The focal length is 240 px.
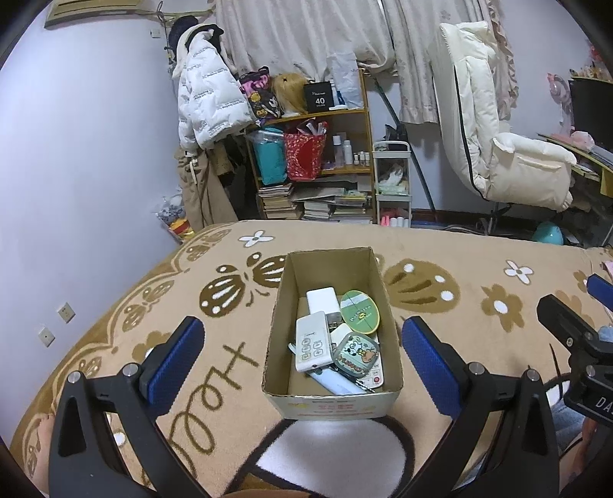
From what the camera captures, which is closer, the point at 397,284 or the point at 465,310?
the point at 465,310

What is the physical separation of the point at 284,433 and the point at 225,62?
1.661 meters

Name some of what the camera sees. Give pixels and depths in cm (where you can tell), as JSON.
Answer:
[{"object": "pale tube", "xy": [337, 383], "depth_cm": 27.1}, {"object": "white charger block", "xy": [323, 301], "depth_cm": 39.8}, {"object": "tan patterned blanket", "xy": [441, 245], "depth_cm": 52.0}, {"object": "green oval tin", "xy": [360, 309], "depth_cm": 35.8}, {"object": "round cartoon-printed case", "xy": [355, 353], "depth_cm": 28.0}, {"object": "small cardboard box", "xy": [332, 326]}]

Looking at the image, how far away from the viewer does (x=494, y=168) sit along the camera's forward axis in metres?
0.561

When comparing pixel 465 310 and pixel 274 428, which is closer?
pixel 274 428

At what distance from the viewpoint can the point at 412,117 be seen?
102.2 cm

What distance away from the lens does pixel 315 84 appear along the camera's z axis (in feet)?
3.212

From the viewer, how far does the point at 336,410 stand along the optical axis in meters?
0.216

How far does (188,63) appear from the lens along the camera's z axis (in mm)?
829

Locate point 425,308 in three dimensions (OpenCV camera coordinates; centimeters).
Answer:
(22.0, 10.5, 37.7)

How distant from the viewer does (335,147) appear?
1.199 metres

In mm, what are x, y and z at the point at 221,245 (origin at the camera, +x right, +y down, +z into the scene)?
(-242, -13, 672)

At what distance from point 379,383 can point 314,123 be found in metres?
1.109

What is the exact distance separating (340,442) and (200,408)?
20.8 cm

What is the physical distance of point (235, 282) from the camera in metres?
0.513

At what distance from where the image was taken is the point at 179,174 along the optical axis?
1.237 m

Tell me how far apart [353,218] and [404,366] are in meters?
1.112

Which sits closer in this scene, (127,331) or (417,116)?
(127,331)
